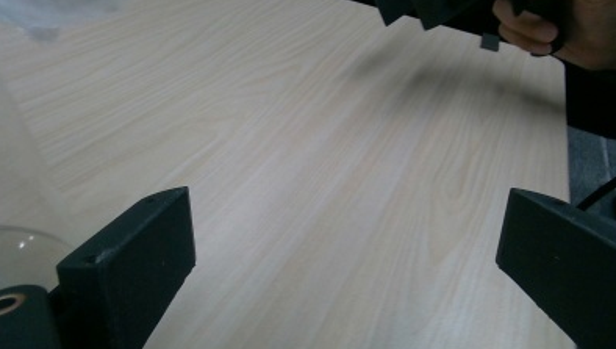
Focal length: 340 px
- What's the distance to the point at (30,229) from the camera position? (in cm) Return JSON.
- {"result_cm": 17.6}
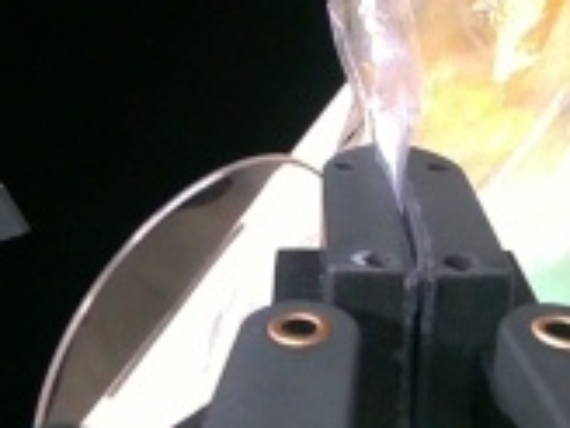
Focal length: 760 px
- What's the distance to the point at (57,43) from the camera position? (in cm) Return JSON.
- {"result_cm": 108.4}
